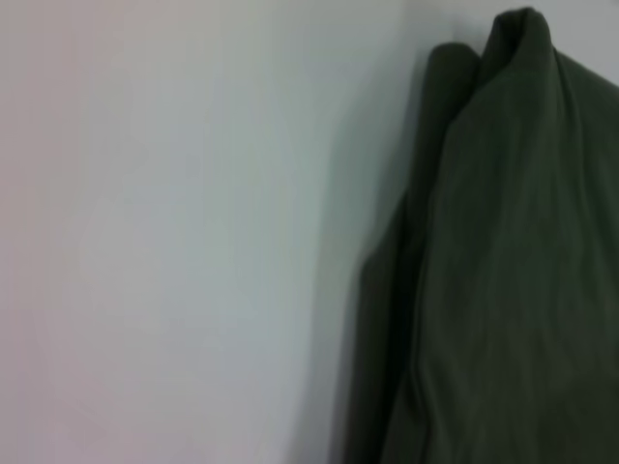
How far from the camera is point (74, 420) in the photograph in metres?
0.16

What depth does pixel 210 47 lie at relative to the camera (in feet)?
0.72

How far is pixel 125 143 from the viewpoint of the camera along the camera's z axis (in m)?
0.19

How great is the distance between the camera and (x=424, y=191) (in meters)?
0.23

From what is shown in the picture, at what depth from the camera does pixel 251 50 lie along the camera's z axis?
0.743ft

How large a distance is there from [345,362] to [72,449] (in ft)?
0.29

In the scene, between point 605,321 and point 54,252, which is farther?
point 605,321

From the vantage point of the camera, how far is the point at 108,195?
18.5 cm

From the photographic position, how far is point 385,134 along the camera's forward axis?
0.24m

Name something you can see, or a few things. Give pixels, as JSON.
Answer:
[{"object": "layered shirt", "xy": [503, 271]}]

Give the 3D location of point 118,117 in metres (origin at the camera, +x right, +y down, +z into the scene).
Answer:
(-0.060, -0.039, 0.194)

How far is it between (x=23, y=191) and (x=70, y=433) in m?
0.07

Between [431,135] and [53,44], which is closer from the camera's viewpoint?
[53,44]

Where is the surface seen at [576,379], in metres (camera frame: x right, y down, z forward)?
(0.112, 0.059, 0.244)

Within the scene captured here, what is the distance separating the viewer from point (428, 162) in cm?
23.8

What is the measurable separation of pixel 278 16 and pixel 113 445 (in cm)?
16.8

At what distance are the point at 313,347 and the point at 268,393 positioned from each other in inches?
0.89

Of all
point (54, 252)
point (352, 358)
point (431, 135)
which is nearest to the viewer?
point (54, 252)
